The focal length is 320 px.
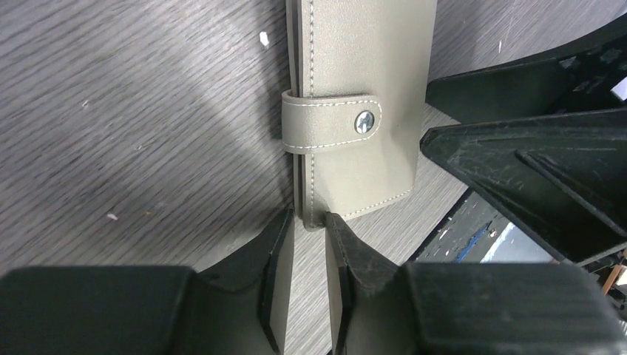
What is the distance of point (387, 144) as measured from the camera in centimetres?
15.1

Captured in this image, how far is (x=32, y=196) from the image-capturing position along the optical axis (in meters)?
0.090

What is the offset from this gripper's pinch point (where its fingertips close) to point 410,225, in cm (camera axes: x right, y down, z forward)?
(7.3, 1.6, 8.0)

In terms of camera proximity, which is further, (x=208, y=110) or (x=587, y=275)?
(x=208, y=110)

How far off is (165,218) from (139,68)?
52mm

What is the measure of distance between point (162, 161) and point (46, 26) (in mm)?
46

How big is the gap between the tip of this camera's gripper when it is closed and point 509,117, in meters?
0.127

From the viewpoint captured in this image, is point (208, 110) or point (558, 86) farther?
point (558, 86)

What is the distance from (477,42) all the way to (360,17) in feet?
0.417

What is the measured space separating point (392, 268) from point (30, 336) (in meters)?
0.070

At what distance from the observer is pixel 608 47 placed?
0.147 m

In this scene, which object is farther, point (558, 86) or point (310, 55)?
point (558, 86)

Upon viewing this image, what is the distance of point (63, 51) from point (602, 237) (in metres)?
0.194

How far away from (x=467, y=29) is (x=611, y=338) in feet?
0.666

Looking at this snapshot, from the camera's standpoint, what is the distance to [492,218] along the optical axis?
319 millimetres

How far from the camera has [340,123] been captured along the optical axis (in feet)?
0.406

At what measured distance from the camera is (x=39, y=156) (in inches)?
3.46

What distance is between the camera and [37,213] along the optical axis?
9.2 cm

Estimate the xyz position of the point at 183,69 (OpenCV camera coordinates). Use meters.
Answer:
(-0.042, -0.035, 0.103)

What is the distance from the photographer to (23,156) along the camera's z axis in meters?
0.086

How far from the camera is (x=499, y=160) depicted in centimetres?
12.9

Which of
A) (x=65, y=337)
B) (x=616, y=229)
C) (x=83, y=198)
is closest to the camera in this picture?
(x=65, y=337)

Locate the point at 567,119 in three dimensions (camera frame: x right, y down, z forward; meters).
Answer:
(0.093, -0.022, 0.116)

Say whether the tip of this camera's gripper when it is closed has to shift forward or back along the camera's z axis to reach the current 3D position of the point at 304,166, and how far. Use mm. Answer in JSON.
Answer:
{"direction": "back", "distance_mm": 19}

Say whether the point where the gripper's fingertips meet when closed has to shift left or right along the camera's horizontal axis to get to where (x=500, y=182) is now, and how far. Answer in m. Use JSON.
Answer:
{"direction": "right", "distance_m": 0.082}

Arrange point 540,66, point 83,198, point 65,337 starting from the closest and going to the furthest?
point 65,337, point 83,198, point 540,66

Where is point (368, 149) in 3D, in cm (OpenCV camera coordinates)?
(2.5, -1.3, 14.4)
